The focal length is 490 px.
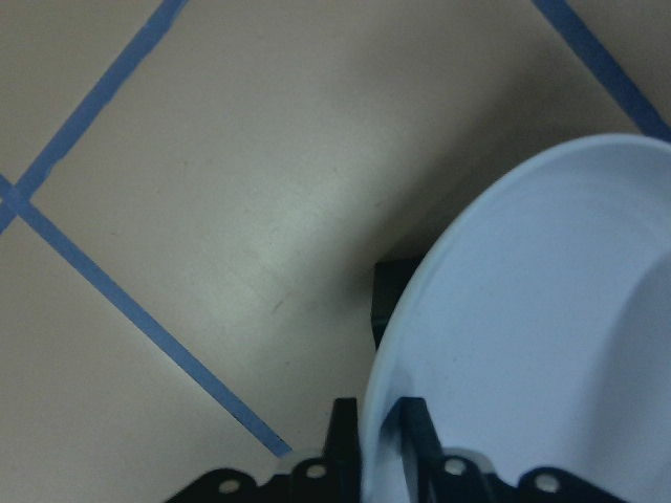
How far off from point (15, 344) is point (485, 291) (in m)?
0.238

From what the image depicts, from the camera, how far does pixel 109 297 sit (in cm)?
24.5

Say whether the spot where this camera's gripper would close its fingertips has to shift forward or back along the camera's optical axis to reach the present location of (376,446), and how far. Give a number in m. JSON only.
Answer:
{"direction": "back", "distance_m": 0.022}

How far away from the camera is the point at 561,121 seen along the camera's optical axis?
8.27 inches

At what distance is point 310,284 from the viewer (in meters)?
0.235

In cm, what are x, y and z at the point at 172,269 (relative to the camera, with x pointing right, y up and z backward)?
(-8.1, -0.8, -23.9)

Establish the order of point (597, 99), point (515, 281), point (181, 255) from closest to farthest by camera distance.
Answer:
point (515, 281) < point (597, 99) < point (181, 255)

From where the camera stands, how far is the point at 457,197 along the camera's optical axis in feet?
0.724

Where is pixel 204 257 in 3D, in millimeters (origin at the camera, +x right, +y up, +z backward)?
(-65, -2, -236)

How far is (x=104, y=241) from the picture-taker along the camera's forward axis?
239 millimetres

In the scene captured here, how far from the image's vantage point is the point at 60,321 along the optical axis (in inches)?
9.83

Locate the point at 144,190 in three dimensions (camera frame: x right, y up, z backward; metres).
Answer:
(-0.092, 0.030, -0.231)

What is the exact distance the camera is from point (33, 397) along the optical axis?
0.855 feet

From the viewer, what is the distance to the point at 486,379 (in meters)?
0.192

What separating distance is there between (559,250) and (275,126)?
0.430 feet

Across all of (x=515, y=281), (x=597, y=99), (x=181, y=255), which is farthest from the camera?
(x=181, y=255)

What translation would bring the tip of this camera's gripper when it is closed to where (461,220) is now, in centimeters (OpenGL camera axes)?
(2.9, 6.9, -0.3)

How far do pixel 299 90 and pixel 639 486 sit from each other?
231mm

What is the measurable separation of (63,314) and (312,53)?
0.589ft

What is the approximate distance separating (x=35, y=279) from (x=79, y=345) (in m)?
0.040

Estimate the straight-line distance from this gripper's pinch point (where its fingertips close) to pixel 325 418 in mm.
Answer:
96

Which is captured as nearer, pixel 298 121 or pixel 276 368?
pixel 298 121

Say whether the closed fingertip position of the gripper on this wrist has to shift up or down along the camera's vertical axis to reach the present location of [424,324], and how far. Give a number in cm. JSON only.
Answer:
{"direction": "up", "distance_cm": 3.2}

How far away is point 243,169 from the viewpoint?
0.225 metres

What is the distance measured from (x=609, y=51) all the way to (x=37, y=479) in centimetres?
36.0

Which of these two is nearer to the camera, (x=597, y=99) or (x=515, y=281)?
(x=515, y=281)
